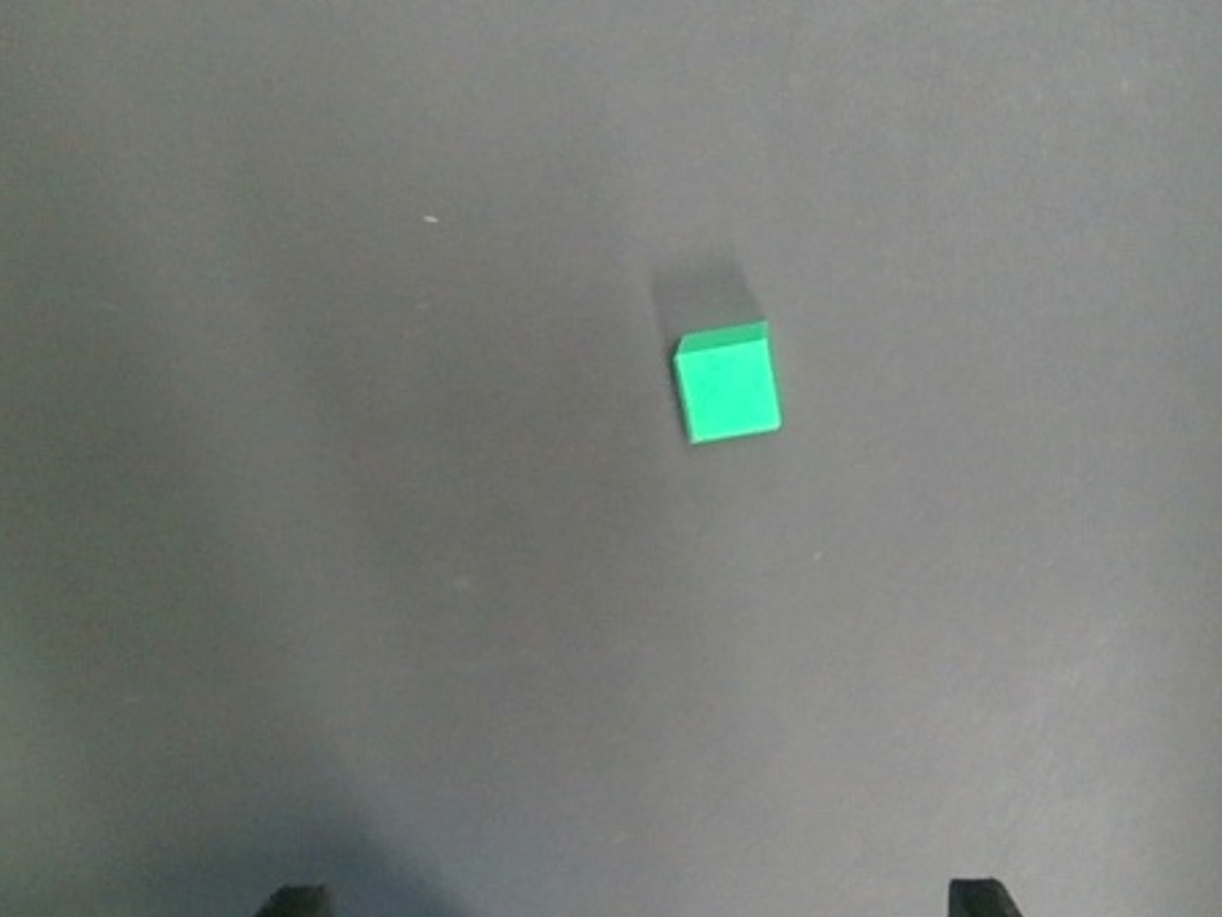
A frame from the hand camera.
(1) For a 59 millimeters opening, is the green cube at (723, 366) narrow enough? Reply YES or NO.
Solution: YES
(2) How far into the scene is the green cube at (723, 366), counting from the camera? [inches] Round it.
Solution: 16 inches
